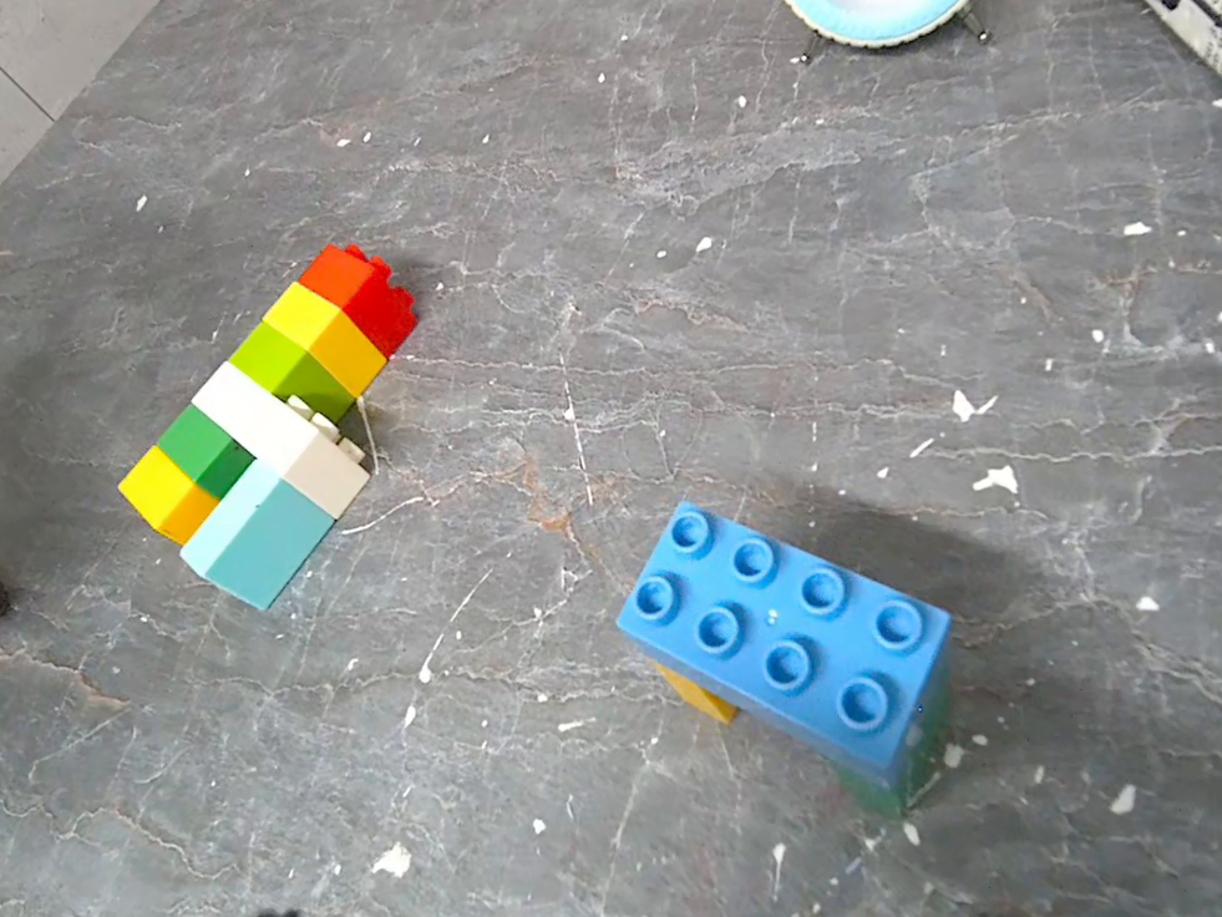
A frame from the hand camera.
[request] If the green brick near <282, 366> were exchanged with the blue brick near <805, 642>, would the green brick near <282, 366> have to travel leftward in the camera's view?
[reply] no
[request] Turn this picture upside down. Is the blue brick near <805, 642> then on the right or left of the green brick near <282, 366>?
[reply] left
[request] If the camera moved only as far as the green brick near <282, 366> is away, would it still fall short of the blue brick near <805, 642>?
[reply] no
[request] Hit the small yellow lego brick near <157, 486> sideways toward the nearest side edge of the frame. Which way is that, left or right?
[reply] left
